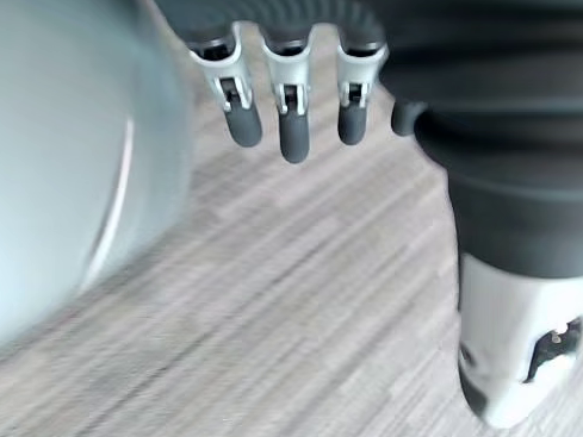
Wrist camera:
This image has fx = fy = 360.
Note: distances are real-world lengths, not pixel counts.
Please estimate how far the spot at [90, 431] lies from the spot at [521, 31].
About 702 mm
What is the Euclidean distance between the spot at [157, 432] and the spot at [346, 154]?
About 592 mm
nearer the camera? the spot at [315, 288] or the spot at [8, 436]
The spot at [8, 436]
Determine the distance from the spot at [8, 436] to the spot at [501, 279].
About 669 mm
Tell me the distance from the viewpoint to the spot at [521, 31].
About 72 mm
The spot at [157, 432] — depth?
About 607 mm
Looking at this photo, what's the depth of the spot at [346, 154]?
About 729 mm
